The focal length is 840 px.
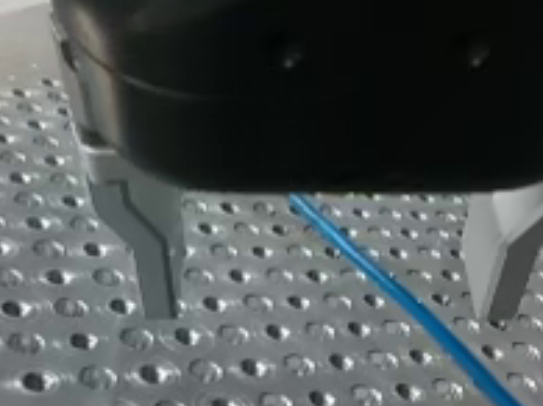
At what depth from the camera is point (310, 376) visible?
225mm

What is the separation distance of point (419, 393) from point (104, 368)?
0.290ft

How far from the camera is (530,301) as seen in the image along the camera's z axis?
302 millimetres

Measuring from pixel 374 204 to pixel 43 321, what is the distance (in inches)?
6.35

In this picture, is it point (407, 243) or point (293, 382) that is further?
point (407, 243)

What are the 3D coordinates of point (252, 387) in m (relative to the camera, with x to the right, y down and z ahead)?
(-0.005, 0.047, 0.214)

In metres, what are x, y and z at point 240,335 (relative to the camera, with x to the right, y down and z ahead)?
(-0.009, 0.037, 0.236)

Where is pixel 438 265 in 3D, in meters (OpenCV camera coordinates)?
(0.061, 0.023, 0.307)

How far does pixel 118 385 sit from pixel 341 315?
0.082 m

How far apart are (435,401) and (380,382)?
0.053 ft

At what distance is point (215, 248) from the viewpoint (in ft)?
0.900

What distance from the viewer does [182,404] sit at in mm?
201

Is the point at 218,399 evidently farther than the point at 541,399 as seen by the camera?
No

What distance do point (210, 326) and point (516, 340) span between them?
0.105 meters

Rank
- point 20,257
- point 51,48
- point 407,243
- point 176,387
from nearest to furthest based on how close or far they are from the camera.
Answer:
point 176,387 → point 20,257 → point 407,243 → point 51,48

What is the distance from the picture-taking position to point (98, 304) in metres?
0.227

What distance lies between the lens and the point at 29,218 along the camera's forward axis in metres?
0.257

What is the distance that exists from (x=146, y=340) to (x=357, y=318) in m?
0.071

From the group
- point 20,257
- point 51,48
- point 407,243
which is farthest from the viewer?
point 51,48

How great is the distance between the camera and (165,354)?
0.217 m

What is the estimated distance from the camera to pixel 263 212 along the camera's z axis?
30.5 cm

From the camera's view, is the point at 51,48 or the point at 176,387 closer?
the point at 176,387

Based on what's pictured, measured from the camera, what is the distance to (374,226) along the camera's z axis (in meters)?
0.321
